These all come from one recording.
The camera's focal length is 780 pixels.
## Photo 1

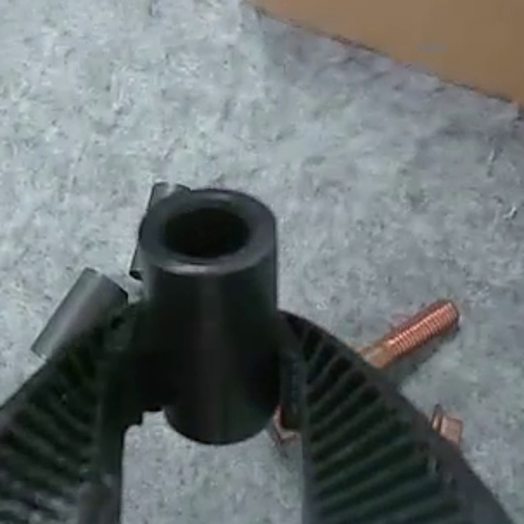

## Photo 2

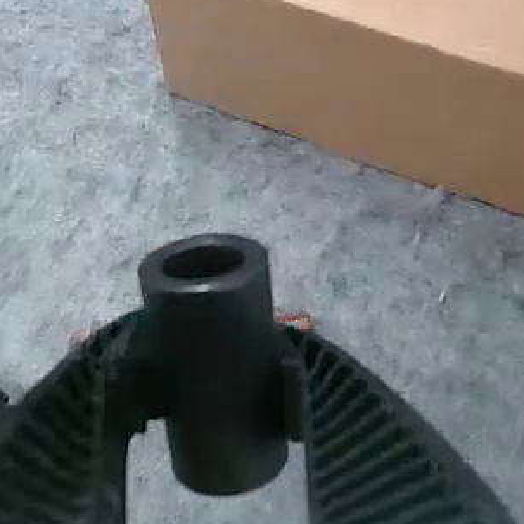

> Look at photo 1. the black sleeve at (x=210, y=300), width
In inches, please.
~0.8 inches
